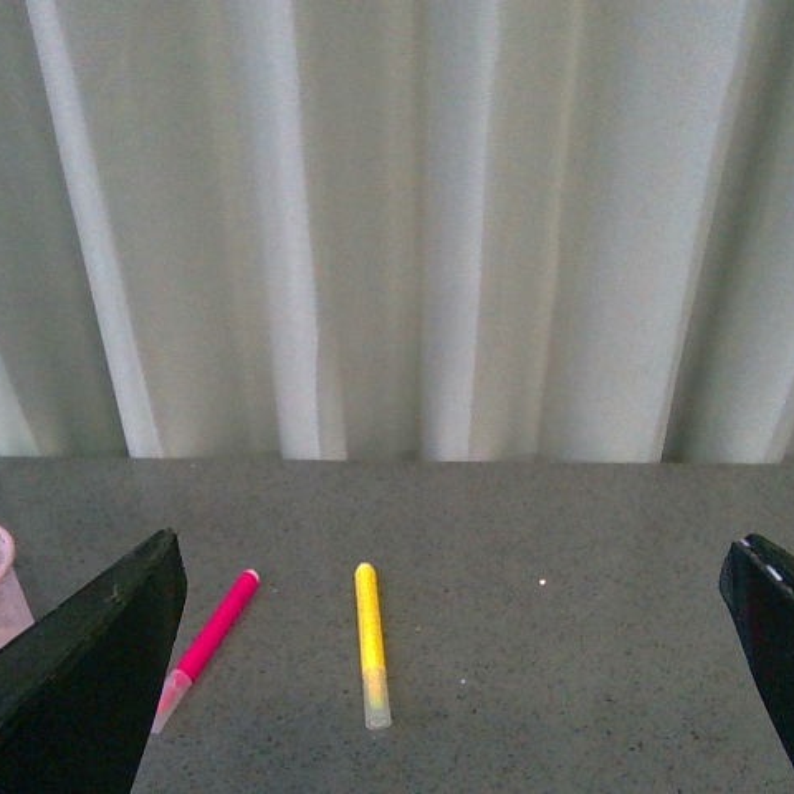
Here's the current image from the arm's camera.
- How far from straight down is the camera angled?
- ~62°
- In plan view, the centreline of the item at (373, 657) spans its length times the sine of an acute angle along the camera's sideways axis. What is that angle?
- ~6°
